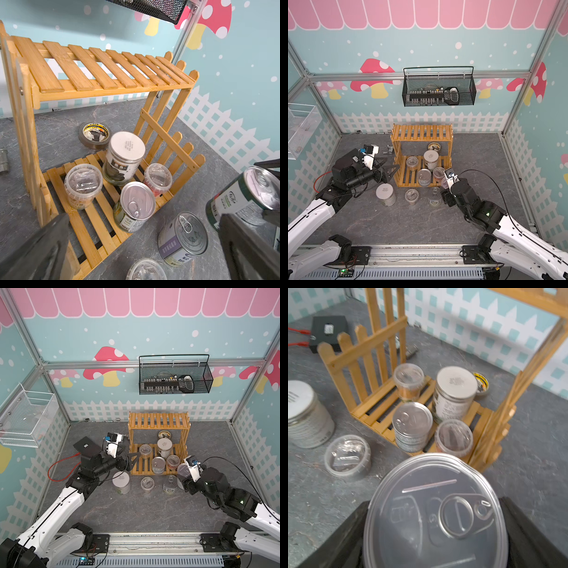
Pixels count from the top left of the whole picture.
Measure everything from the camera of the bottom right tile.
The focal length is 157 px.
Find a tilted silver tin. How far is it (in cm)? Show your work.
Position in the image: (435, 513)
Edge pixels: (367, 510), (501, 510)
Span in the image = 501 − 367 = 134 px
Actual span ≈ 7.0 cm
Depth = focal length × actual span / span in the image = 157 × 7.0 / 134 = 8.2 cm
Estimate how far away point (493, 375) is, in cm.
53.5
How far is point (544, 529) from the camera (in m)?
0.305
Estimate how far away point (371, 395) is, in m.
0.398
